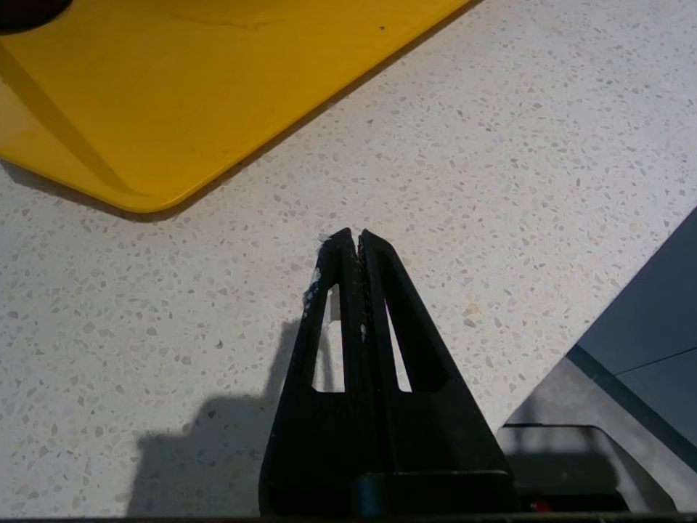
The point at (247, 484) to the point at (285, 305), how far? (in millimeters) Looks like 75 mm.
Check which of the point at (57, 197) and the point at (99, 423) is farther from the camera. The point at (57, 197), by depth.
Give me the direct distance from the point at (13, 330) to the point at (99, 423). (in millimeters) approx 60 mm
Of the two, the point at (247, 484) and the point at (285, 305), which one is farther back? The point at (285, 305) is farther.
